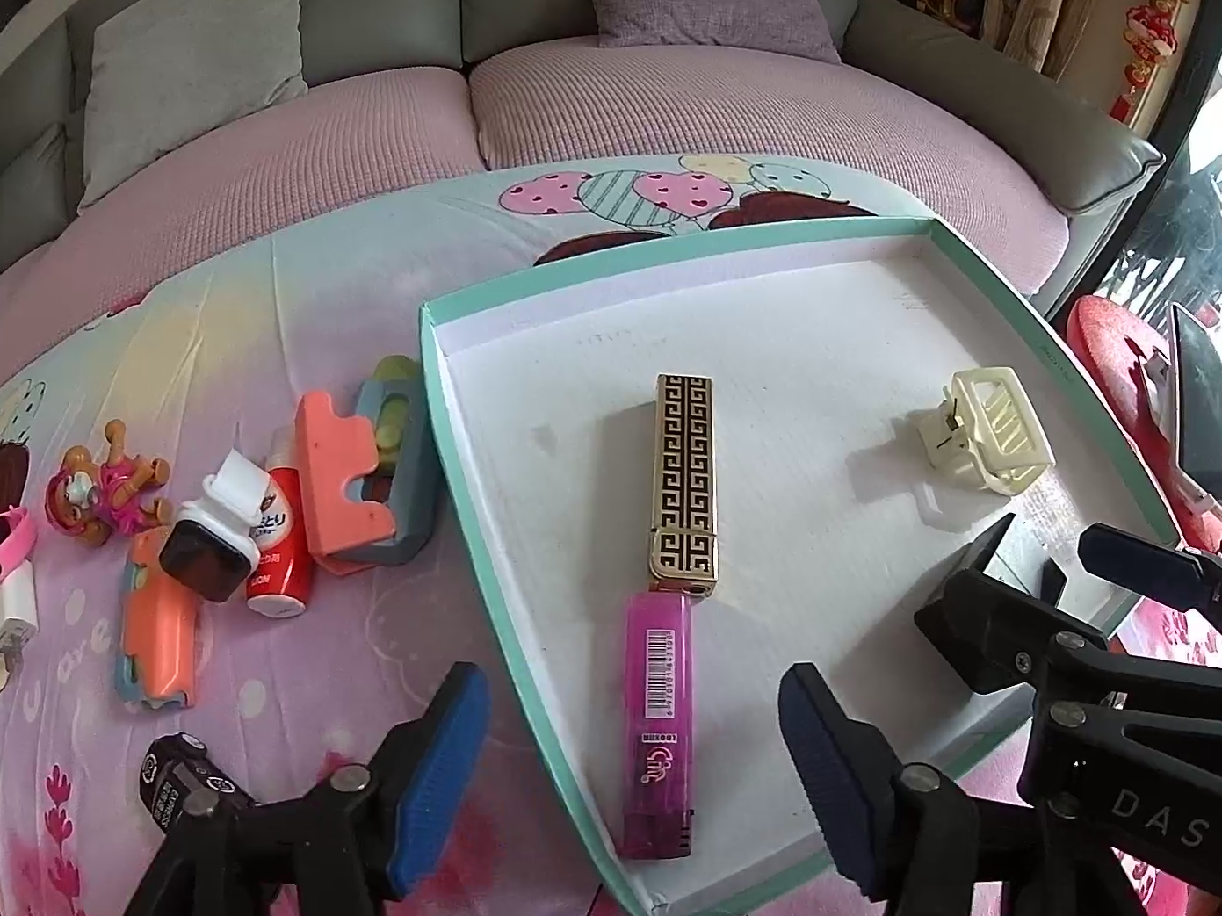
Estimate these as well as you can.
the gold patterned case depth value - 17.2 centimetres.
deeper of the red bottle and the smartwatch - The red bottle.
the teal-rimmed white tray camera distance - 15.5 centimetres.
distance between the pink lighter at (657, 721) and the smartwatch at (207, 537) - 14.9 centimetres.
